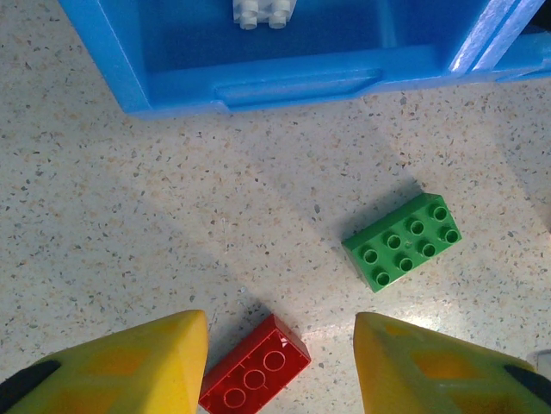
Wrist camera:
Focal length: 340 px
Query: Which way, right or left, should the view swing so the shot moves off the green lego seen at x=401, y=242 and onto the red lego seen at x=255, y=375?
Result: Left.
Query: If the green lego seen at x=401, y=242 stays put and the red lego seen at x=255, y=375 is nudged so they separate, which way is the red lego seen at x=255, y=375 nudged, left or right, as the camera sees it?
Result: Left.
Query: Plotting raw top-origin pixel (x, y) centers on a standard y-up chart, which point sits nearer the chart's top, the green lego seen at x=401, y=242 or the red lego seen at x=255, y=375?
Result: The red lego.
